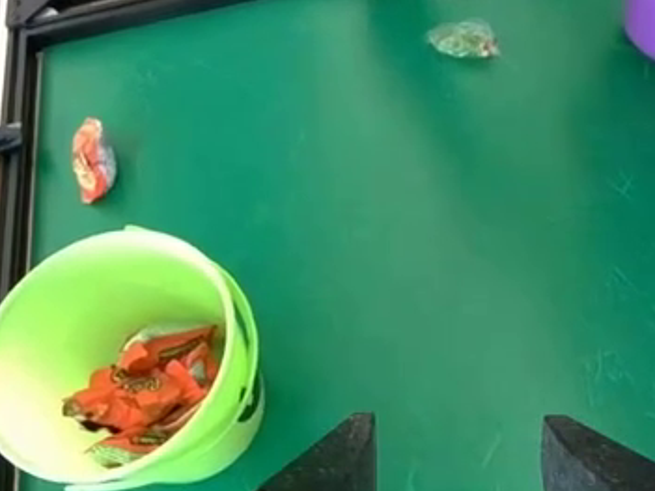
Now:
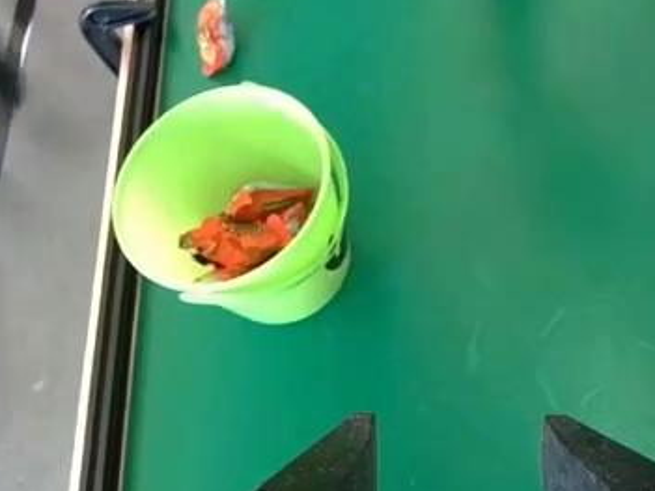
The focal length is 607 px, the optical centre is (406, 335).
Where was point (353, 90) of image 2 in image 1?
[251, 212]
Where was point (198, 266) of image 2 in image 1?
[88, 433]
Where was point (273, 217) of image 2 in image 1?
[173, 364]
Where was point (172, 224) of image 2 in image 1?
[53, 390]
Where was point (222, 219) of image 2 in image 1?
[114, 372]
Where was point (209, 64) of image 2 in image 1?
[89, 191]
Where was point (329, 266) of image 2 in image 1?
[241, 418]
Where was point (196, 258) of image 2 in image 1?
[85, 425]
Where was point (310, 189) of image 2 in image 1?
[213, 327]
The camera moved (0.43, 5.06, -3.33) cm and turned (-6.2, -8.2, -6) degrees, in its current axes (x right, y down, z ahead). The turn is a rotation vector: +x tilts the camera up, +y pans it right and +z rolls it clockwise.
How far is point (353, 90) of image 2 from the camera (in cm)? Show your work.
In image 1: (251, 212)
Lens distortion: small
Without the rotation = (251, 212) rotated by (6.2, 8.2, 6) degrees = (355, 135)
Disparity in y = 135 - 90 = 45 px
Pixels from centre = 135 - 335 = -200 px
Depth = (focal length * move down - pixels from centre * move ahead) / disparity = (607 * 5.06 - (-200) * (-3.33)) / 45 = (3071.42 - 666) / 45 = 2405.42 / 45 = 53.5 cm
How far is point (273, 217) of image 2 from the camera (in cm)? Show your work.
In image 1: (173, 364)
Lens distortion: small
Without the rotation = (173, 364) rotated by (6.2, 8.2, 6) degrees = (269, 279)
Disparity in y = 279 - 217 = 62 px
Pixels from centre = 279 - 335 = -56 px
Depth = (focal length * move down - pixels from centre * move ahead) / disparity = (607 * 5.06 - (-56) * (-3.33)) / 62 = (3071.42 - 186.48) / 62 = 2884.94 / 62 = 46.5 cm
